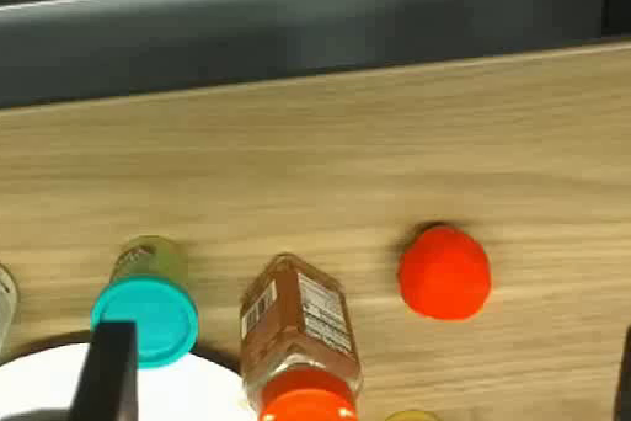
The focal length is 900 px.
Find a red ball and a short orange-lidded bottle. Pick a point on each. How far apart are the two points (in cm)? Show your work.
Red ball: at (445, 268), depth ~ 43.0 cm
Short orange-lidded bottle: at (298, 332), depth ~ 40.5 cm
Difference in the image plane ~ 7.8 cm
Depth difference = 43.0 - 40.5 = 2.5 cm
Straight-line distance = sqrt(difference in the image plane**2 + depth difference**2) = sqrt(7.8**2 + 2.5**2) = 8.2 cm
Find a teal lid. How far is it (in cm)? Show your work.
Position in the image: (144, 299)
Opposite edges: (112, 282), (188, 352)
Apparent size = sqrt((188 - 112)**2 + (352 - 282)**2) = 103 px
Real size ~ 5.0 cm
Depth = focal length * real size / apparent size = 900 * 5.0 / 103 = 43.7 cm
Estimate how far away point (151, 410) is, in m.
0.520
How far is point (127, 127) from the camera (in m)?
0.436
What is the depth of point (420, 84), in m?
0.423
